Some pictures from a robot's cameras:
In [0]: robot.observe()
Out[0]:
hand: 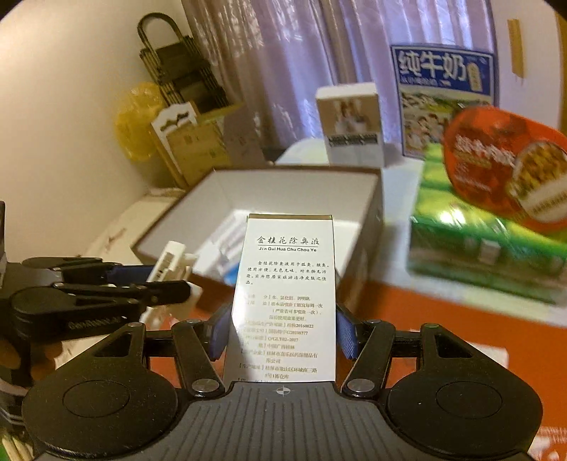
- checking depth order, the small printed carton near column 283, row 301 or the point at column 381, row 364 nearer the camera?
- the point at column 381, row 364
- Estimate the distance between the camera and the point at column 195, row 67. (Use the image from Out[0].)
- 1571 mm
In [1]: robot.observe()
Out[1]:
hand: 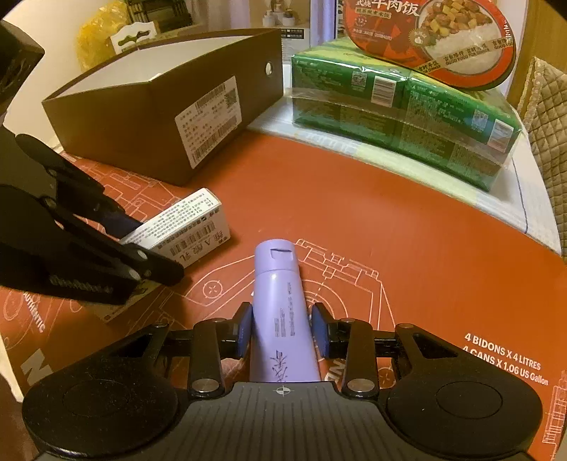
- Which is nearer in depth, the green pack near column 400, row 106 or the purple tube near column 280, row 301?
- the purple tube
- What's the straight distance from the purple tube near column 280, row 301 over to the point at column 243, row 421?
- 88 mm
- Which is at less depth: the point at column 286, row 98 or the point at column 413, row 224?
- the point at column 413, row 224
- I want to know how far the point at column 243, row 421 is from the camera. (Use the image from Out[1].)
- 46 mm
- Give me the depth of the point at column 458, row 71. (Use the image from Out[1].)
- 185 mm
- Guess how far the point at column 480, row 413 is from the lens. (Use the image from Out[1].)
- 38 mm
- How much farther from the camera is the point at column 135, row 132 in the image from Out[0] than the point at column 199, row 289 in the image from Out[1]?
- 1078 mm
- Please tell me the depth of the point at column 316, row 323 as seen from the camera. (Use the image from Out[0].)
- 125 mm
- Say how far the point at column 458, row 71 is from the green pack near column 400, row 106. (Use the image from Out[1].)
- 82 mm
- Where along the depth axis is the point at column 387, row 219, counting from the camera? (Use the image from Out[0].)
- 450 mm
